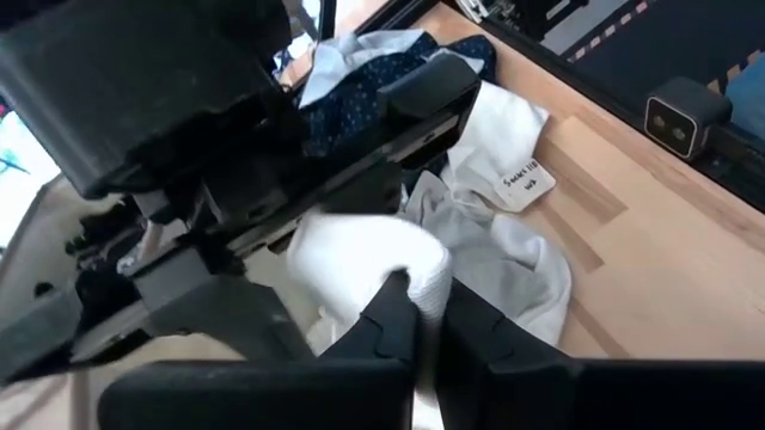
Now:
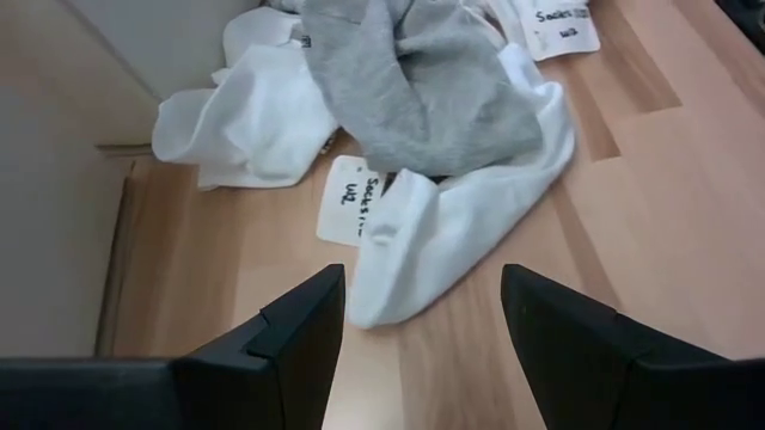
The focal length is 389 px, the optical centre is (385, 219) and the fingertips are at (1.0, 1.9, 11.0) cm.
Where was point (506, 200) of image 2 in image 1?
[543, 333]
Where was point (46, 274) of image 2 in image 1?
out of view
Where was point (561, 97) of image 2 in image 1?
[546, 246]
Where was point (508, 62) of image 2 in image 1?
[501, 236]
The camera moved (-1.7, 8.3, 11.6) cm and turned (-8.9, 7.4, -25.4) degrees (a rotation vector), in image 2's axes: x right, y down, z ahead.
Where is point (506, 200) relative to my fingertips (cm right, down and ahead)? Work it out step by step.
In image 1: (543, 333)
Lens distortion: small
Corrected for the turn = (543, 333) rotated by (8.9, -7.4, 25.4) degrees = (437, 310)
Shift in y = 310 - 200 = 110 px
Pixels from centre = 310 - 219 = 91 px
Depth = (focal length · move down - pixels from centre · move ahead) / shift = (389 · 8.3 - 91 · 11.6) / 110 = (3228.7 - 1055.6) / 110 = 2173.1 / 110 = 19.8 cm
Right of the camera = (x - centre x) · depth / focal length = (506 - 385) · 19.8 / 389 = 6.2 cm
Down from the camera = (y - centre y) · depth / focal length = (200 - 219) · 19.8 / 389 = -1.0 cm
Offset = (right, down, depth) - fingertips = (6.2, -1.0, 19.8) - (1.0, 1.9, 11.0) = (5.2, -2.9, 8.8) cm
Between the fingers? no
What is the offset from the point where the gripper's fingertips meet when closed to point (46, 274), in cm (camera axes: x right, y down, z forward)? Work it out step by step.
In image 1: out of view, so can't triangulate
Depth ≈ 19.6 cm
Right of the camera ≈ -17.4 cm
Down from the camera ≈ 2.8 cm
Offset = (right, down, depth) - fingertips = (-17.4, 2.8, 19.6) - (1.0, 1.9, 11.0) = (-18.4, 0.9, 8.6) cm
Between the fingers? no
